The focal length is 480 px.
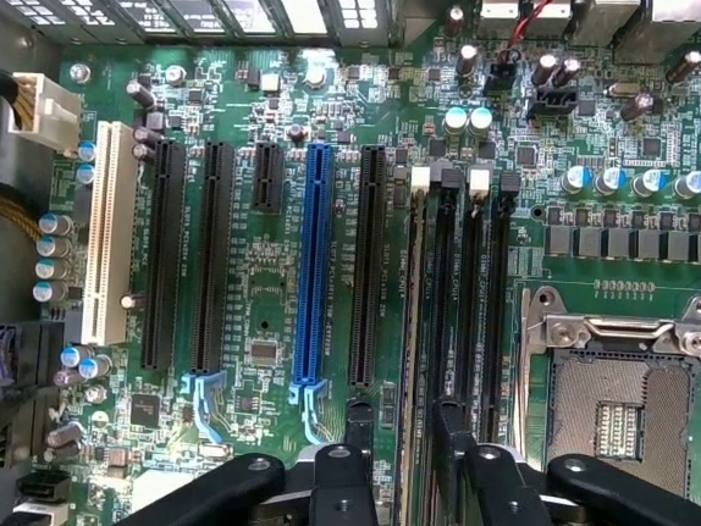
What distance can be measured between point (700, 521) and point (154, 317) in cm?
17.6

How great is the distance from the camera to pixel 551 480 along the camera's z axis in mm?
97

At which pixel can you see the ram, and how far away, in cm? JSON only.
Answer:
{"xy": [409, 348], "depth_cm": 18.0}

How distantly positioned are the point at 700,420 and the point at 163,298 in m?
0.206

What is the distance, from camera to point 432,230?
183mm

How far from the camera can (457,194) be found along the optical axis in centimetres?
18.0

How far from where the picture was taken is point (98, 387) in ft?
0.641

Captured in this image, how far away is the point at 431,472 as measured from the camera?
177 mm

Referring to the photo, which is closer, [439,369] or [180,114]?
[439,369]

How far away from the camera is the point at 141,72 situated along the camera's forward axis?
0.204m

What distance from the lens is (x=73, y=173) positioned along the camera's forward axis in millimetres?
204

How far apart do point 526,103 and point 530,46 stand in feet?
0.072

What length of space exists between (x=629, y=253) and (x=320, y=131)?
0.125 metres

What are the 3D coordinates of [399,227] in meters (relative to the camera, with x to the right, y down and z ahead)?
(0.019, -0.014, 0.187)

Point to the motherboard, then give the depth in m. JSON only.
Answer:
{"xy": [257, 322], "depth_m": 0.191}

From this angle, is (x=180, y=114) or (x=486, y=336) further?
(x=180, y=114)

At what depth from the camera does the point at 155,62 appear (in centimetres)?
20.3

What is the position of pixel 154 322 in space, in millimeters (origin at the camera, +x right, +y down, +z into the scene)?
(-76, 23, 187)

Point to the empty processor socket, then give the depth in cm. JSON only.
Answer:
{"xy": [622, 408], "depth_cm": 17.1}

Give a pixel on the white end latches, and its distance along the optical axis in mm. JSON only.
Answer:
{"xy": [419, 178], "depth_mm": 168}
